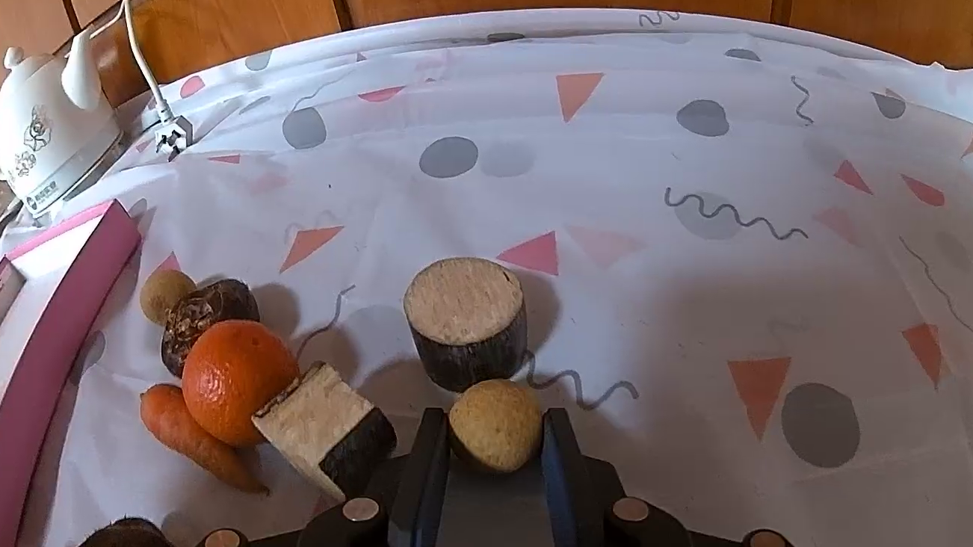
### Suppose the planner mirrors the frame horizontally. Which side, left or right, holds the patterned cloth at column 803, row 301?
Left

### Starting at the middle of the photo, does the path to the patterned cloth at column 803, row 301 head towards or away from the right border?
Towards

